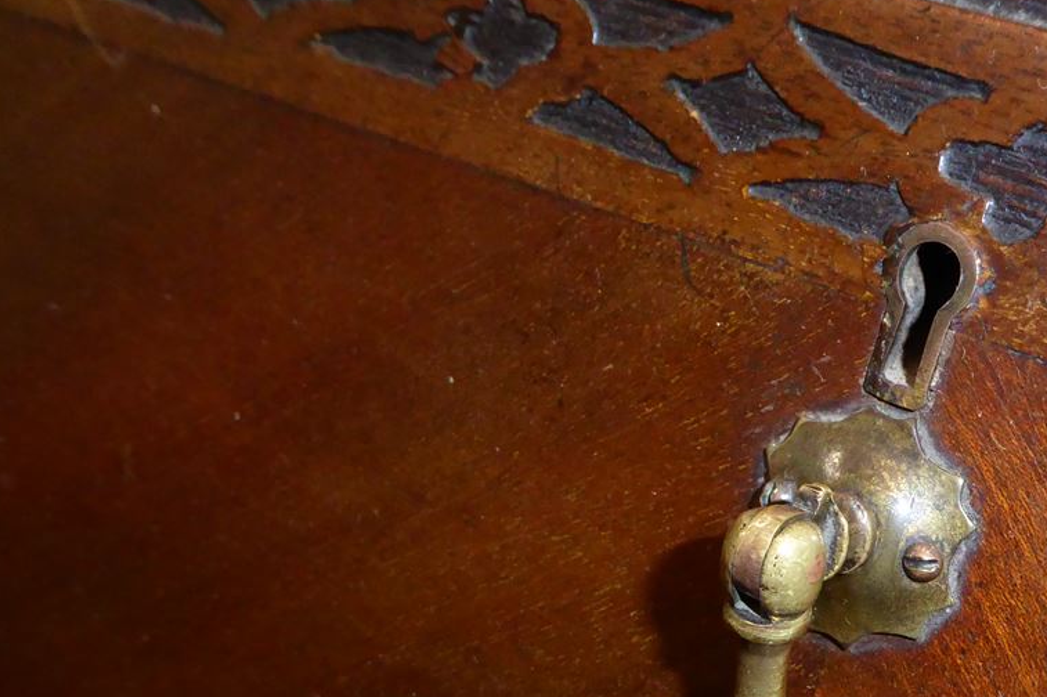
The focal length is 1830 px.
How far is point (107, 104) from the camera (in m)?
0.26
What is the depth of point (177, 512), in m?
0.27
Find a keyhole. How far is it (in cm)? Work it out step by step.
Pixel: (920, 313)
Edges: (894, 404), (946, 226)
Apparent size = sqrt((946 - 894)^2 + (404 - 226)^2) = 185 px
Actual size: about 2.1 cm
Distance = focal length * actual size / apparent size = 1830 * 2.1 / 185 = 20.8 cm
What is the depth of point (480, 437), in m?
0.24
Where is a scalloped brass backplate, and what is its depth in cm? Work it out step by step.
Pixel: (894, 512)
Edges: (847, 414), (925, 638)
Apparent size = sqrt((925 - 847)^2 + (638 - 414)^2) = 237 px
Actual size: about 2.7 cm
Distance = focal length * actual size / apparent size = 1830 * 2.7 / 237 = 20.8 cm
